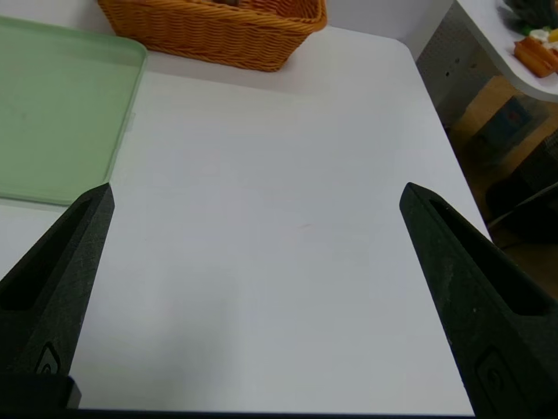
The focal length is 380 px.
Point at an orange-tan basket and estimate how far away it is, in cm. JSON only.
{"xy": [247, 36], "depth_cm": 45.2}
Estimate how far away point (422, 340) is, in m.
0.318
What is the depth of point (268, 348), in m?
0.294
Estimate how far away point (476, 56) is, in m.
0.869
